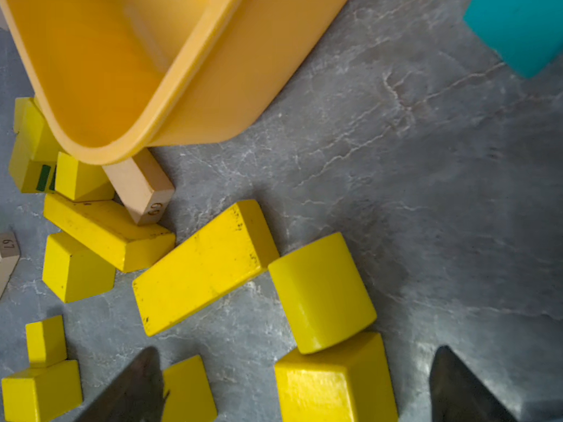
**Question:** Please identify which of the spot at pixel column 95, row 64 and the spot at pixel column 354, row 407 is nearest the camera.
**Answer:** the spot at pixel column 354, row 407

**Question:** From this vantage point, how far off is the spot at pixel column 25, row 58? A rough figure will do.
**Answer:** ~15 centimetres

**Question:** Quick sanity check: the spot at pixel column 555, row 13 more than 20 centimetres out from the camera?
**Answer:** no

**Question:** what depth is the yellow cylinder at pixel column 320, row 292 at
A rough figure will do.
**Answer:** ~13 centimetres

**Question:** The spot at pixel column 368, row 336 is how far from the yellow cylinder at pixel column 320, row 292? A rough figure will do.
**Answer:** ~3 centimetres

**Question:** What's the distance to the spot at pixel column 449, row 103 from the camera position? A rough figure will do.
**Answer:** ~12 centimetres

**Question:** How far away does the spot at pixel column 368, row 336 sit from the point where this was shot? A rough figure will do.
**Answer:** ~14 centimetres

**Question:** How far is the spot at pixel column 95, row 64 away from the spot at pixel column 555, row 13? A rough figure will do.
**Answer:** ~18 centimetres

